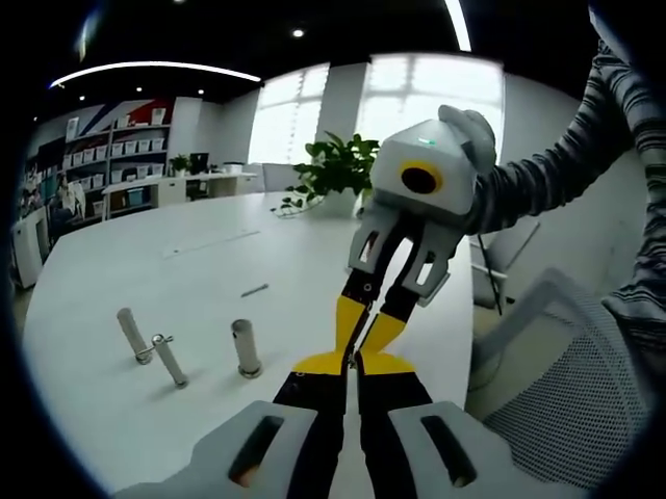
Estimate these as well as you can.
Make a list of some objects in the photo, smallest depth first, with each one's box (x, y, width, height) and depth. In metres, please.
- metal cylinder: [231, 319, 31, 59], 0.183 m
- green potted plant: [279, 132, 100, 84], 0.830 m
- green potted plant: [170, 155, 21, 22], 2.188 m

